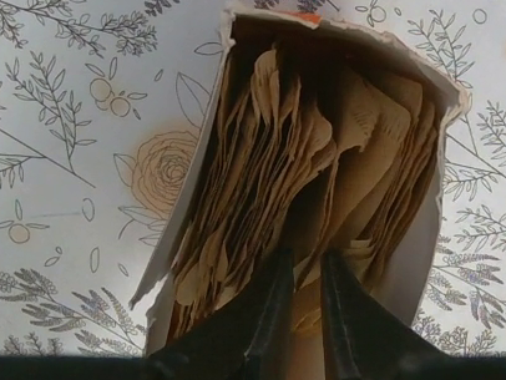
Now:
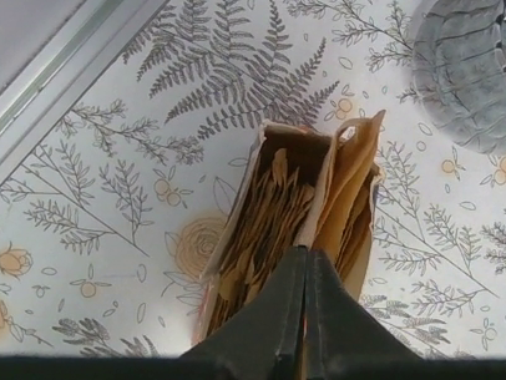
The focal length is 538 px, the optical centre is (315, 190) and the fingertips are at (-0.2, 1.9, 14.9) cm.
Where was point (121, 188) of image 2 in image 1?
[42, 94]
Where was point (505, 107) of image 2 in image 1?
out of view
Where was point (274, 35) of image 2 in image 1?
out of view
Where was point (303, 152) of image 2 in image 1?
[305, 39]
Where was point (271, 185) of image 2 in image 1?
[250, 121]
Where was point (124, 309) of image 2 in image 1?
[71, 256]
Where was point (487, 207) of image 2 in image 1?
out of view
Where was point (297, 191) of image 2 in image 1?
[298, 130]
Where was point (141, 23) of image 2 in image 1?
out of view
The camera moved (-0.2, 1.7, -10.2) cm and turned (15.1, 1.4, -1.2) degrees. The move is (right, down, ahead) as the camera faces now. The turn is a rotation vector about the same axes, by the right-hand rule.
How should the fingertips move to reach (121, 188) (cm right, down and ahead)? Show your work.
Match in image 1: (42, 94)
Lens distortion: small
Corrected for the turn = (42, 94) rotated by (-15.1, -1.4, 1.2) degrees = (30, 231)
Parallax in x = 30 - 121 = -91 px
Pixels from centre = 30 - 315 = -285 px
Depth = (focal length · move right - pixels from centre · move ahead) / parallax = (538 · (-0.2) - (-285) · (-10.2)) / (-91) = (-107.6 - 2907) / (-91) = -3014.6 / (-91) = 33.1 cm
Right of the camera = (x - centre x) · depth / focal length = (121 - 315) · 33.1 / 538 = -11.9 cm
Down from the camera = (y - centre y) · depth / focal length = (188 - 190) · 33.1 / 538 = -0.1 cm
Offset = (right, down, depth) - fingertips = (-11.9, -0.1, 33.1) - (-0.2, 1.9, 14.9) = (-11.7, -2.0, 18.2) cm
Between the fingers? no
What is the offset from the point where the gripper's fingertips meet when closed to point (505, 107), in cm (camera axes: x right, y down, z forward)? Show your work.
Match in image 1: out of view, so can't triangulate
Depth by eye ≈ 27.7 cm
Right of the camera = (x - centre x) · depth / focal length = (505 - 315) · 27.7 / 538 = 9.8 cm
Down from the camera = (y - centre y) · depth / focal length = (107 - 190) · 27.7 / 538 = -4.3 cm
Offset = (right, down, depth) - fingertips = (9.8, -4.3, 27.7) - (-0.2, 1.9, 14.9) = (10.0, -6.2, 12.8) cm
Between the fingers? no
